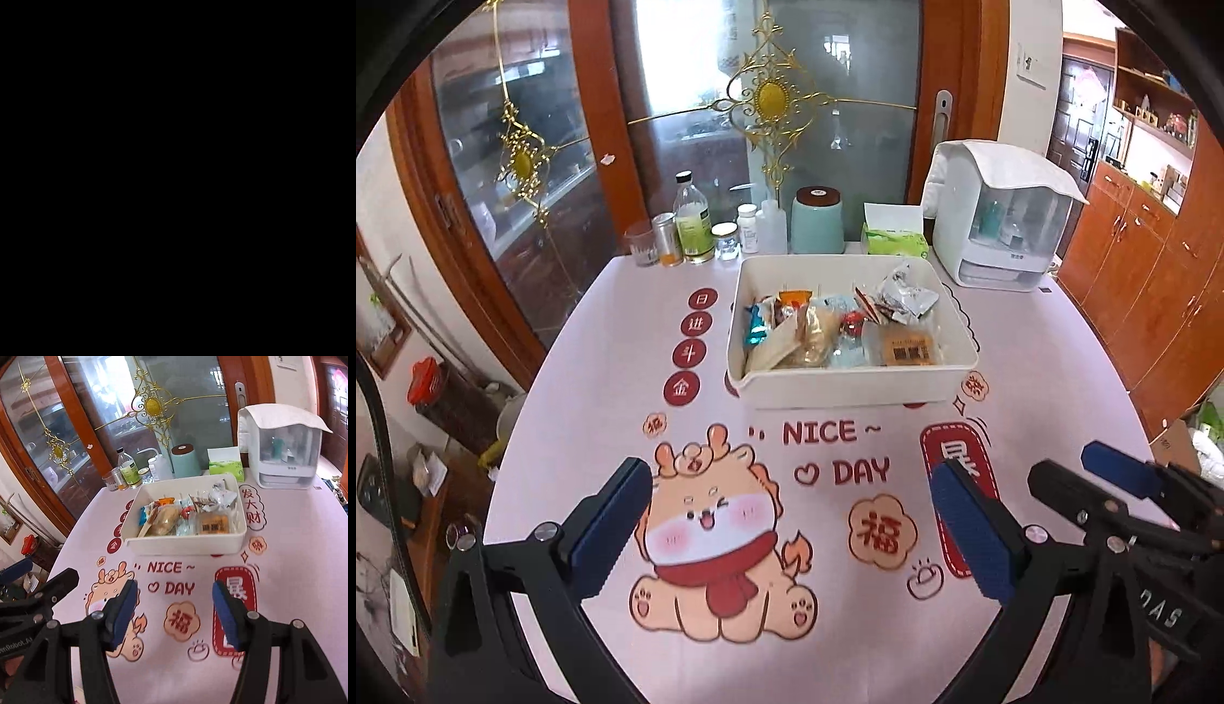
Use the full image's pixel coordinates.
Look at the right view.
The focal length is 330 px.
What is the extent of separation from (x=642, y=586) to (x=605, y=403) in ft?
0.900

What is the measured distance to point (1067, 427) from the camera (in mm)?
387

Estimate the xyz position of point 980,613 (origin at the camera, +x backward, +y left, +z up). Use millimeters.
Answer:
(-248, -215, -274)

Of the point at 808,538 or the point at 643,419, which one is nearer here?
the point at 808,538

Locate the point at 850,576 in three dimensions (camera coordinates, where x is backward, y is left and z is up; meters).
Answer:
(-0.299, -0.066, -0.221)

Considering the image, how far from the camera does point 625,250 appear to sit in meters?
0.716

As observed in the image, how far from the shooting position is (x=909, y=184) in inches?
24.52

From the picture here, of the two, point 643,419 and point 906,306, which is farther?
point 906,306

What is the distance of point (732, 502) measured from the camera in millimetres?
357

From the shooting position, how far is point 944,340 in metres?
0.460

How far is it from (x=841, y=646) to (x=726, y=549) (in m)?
0.165

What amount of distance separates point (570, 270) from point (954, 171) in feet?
3.321

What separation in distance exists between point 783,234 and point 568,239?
0.616 m

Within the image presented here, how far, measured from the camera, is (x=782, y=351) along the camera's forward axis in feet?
1.387

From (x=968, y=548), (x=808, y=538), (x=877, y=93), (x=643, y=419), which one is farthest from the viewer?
(x=877, y=93)

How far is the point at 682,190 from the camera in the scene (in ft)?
1.830

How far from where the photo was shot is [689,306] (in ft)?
1.894
